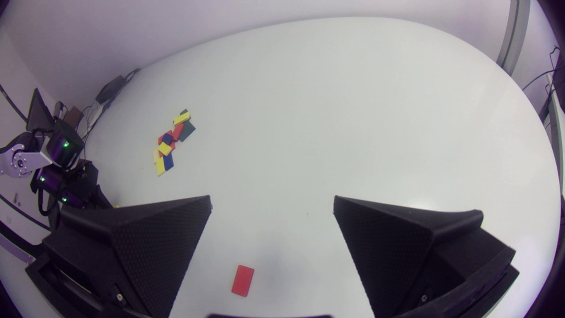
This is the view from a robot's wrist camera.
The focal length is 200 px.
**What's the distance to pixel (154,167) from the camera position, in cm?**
38.6 centimeters

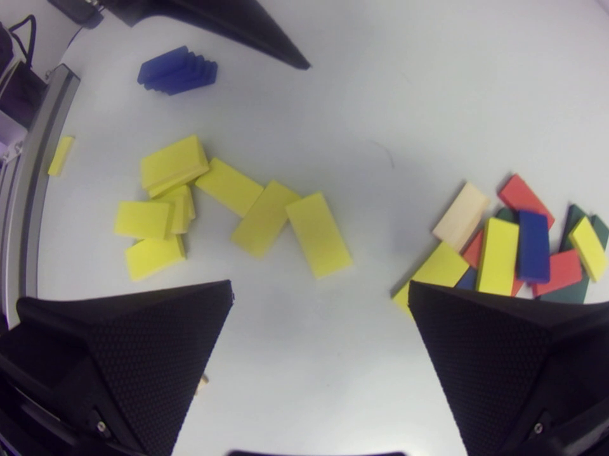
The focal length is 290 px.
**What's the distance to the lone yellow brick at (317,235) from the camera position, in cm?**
15.0 centimeters

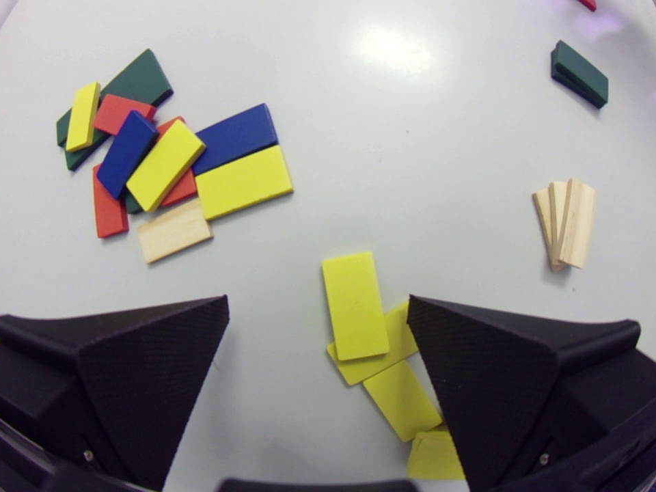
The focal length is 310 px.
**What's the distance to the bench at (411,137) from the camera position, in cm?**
12.9 centimeters

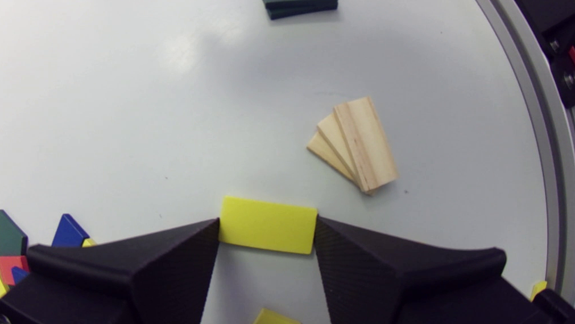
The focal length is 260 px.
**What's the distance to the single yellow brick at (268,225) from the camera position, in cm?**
11.1 centimeters

